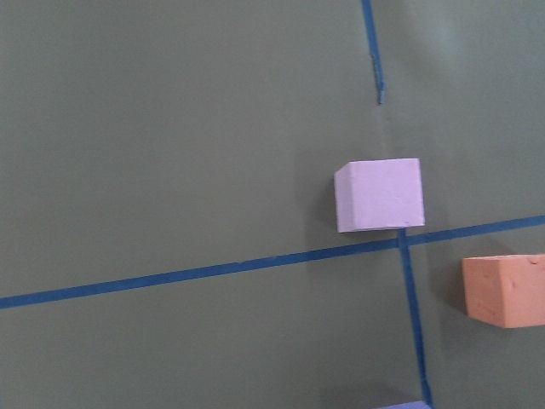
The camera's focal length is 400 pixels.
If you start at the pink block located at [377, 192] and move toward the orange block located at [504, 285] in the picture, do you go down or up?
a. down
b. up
a
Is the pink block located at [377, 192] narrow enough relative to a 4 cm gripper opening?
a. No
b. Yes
a
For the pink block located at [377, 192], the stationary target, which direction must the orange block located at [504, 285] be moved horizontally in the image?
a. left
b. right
a
